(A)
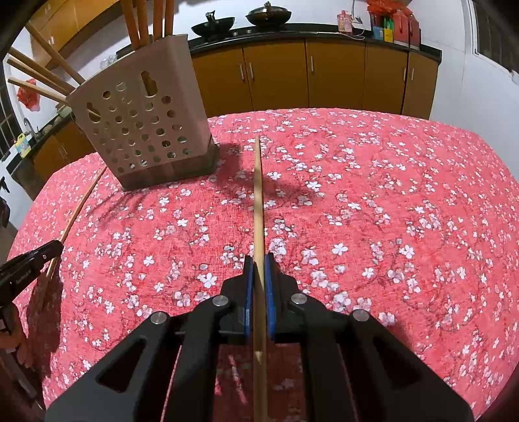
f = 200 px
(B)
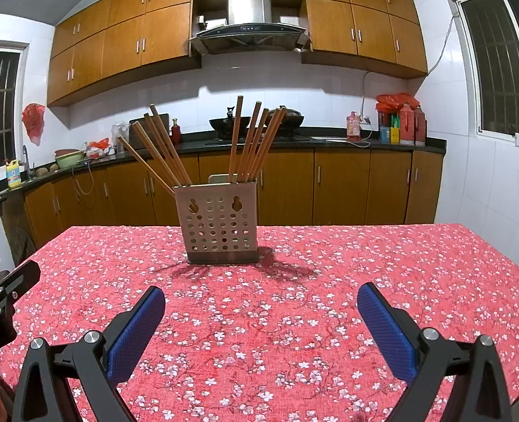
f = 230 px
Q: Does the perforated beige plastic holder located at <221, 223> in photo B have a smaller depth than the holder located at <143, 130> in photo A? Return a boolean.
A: false
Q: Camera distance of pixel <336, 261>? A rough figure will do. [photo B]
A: roughly 39 centimetres
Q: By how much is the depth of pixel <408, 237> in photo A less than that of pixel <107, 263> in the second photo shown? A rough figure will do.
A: 26 centimetres
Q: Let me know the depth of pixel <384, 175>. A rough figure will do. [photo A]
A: roughly 17 centimetres
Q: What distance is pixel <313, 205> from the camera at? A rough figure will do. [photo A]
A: roughly 16 centimetres
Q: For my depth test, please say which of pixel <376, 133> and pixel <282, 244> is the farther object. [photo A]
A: pixel <376, 133>
